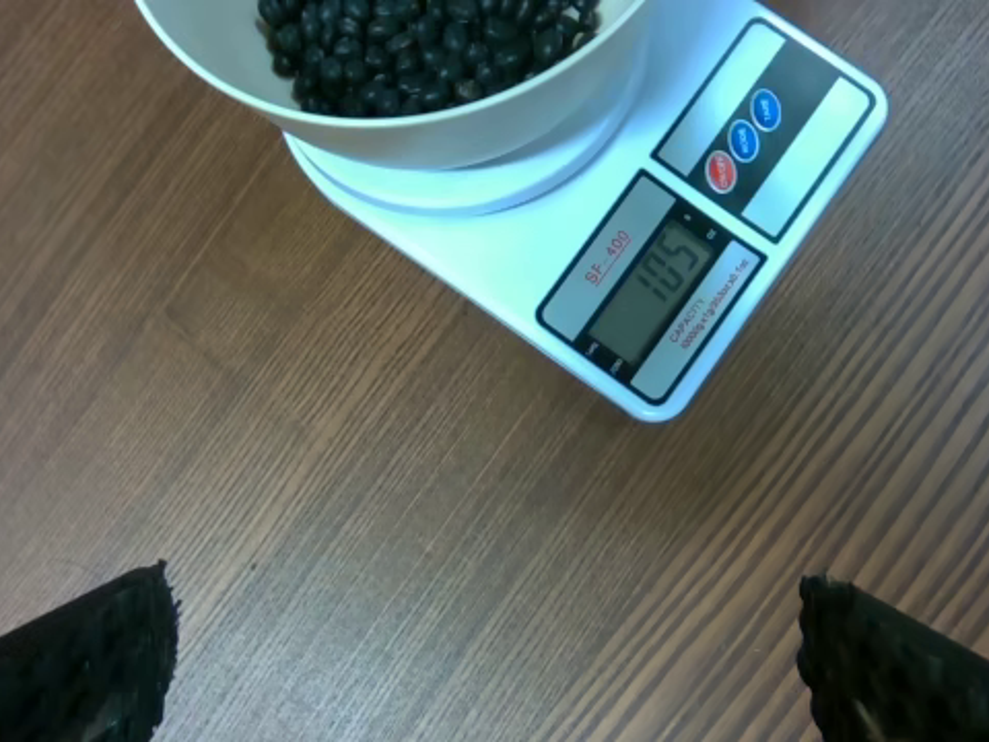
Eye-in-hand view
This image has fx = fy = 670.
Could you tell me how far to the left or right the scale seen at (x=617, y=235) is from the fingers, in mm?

right 41 millimetres

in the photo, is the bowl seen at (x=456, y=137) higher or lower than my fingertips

higher

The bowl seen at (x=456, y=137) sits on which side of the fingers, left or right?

left

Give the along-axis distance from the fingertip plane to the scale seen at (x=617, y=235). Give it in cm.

16.6 centimetres

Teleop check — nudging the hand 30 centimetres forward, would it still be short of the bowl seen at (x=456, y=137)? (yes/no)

no

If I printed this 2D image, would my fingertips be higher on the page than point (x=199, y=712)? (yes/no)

yes

